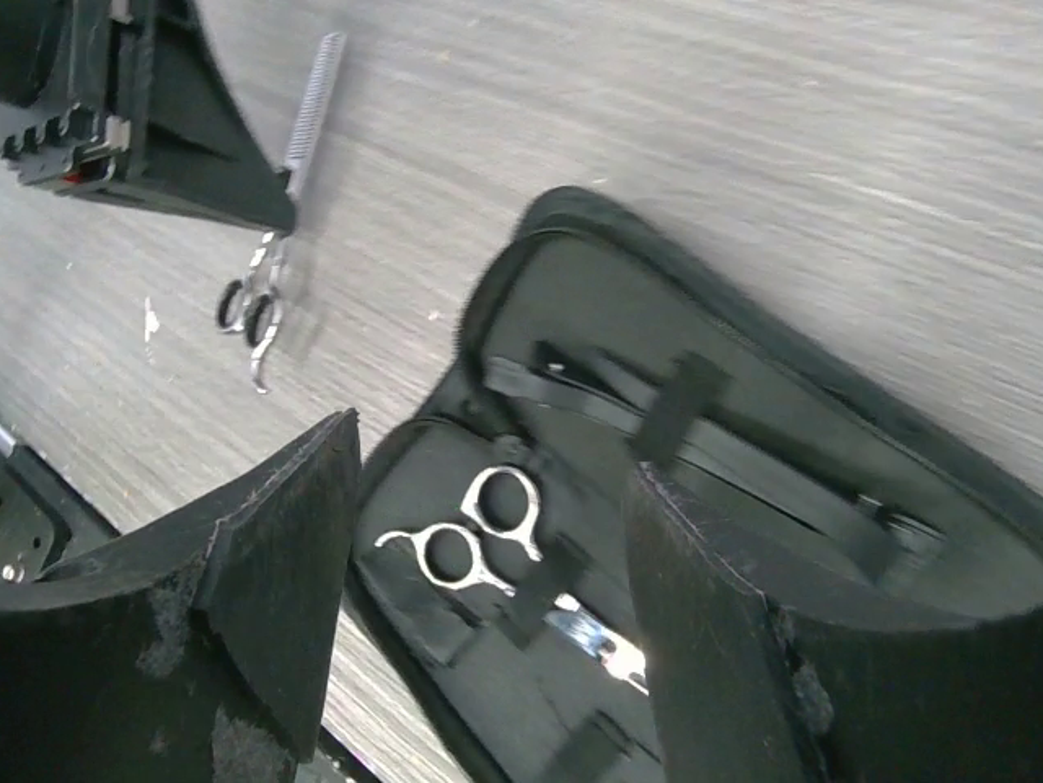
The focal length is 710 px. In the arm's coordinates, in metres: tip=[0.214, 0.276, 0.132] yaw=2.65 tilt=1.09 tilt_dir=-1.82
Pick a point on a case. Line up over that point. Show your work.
Case: at (621, 367)
Going straight down, the gripper lands at: (623, 486)
Offset right in the picture ~ 0.008 m
Offset up in the picture ~ 0.038 m
Picture right, in the arm's axes = (cos(yaw), sin(yaw)) = (cos(2.65), sin(2.65)) = (-0.882, 0.472)
Picture up, in the arm's axes = (-sin(yaw), cos(yaw)) = (-0.472, -0.882)
Move = offset right * picture right + offset up * picture up = 0.008 * (-0.882, 0.472) + 0.038 * (-0.472, -0.882) = (-0.025, -0.030) m
Target = tip + move = (0.214, 0.276) + (-0.025, -0.030) = (0.189, 0.246) m
Length of the move = sqrt((-0.025)**2 + (-0.030)**2) = 0.039 m
Already lined up (within 0.02 m)? 0.039 >= 0.02, so no
